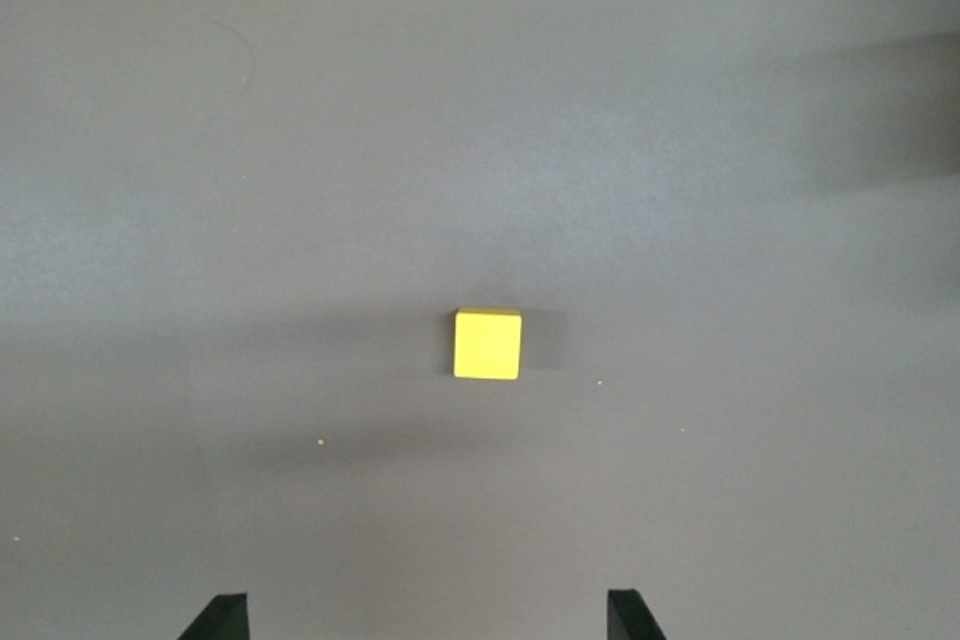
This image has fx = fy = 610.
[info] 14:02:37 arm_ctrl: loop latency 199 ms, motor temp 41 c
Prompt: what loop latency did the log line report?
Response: the log line reported a loop latency of 199 ms.

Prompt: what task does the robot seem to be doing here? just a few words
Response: probably picking up a small block

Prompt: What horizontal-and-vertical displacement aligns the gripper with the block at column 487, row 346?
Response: 1.1 in right, then 2.0 in up

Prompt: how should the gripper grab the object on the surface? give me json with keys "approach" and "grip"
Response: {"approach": "come straight down with the jaws open on either side of it", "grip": "close evenly on two opposite flat sides, then lift"}

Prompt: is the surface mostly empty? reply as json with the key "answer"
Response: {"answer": "yes"}

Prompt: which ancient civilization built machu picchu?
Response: machu picchu was built by the inca.

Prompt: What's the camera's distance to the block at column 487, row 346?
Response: 18.2 in

